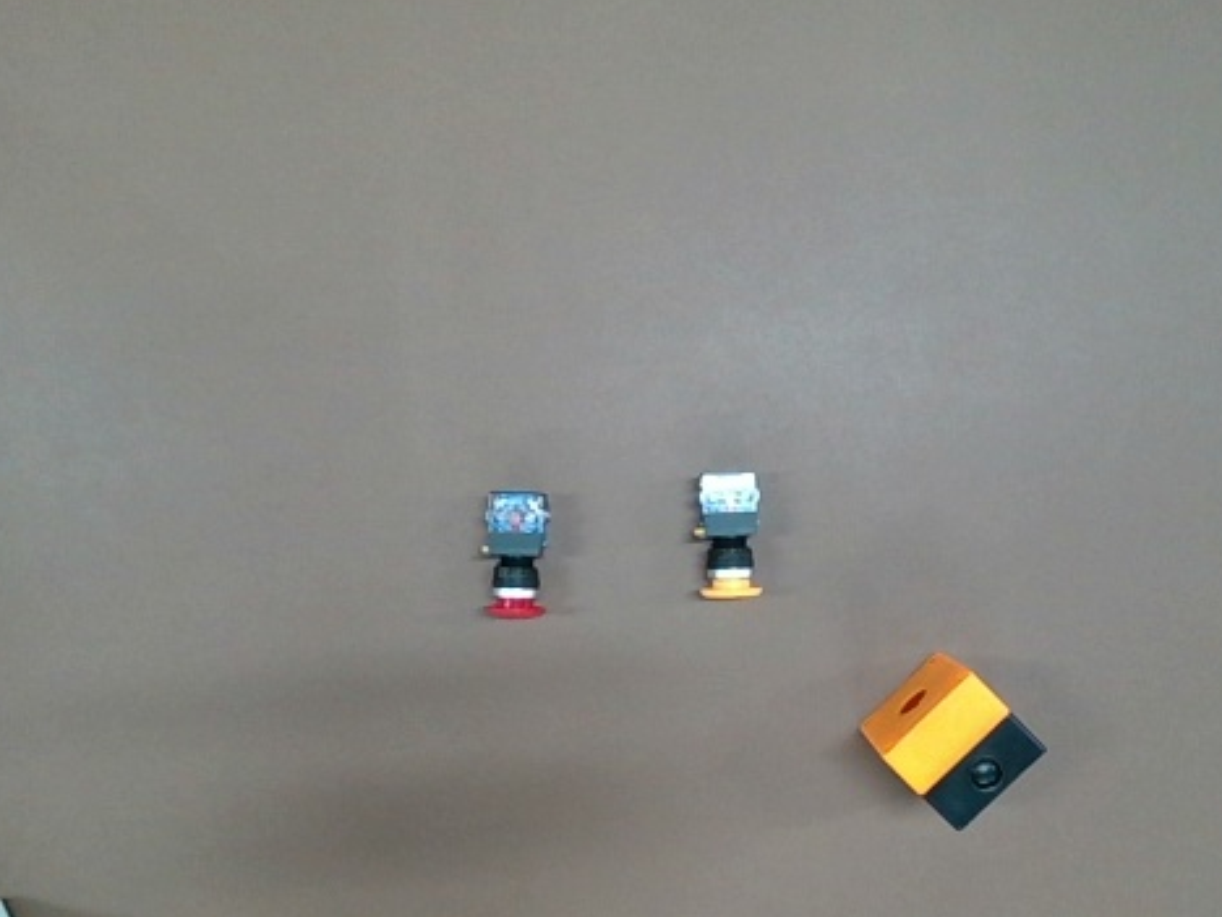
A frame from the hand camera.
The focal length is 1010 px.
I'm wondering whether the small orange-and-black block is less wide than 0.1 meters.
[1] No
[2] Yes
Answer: 2
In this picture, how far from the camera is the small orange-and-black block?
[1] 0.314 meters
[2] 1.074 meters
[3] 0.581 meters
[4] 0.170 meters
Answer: 3
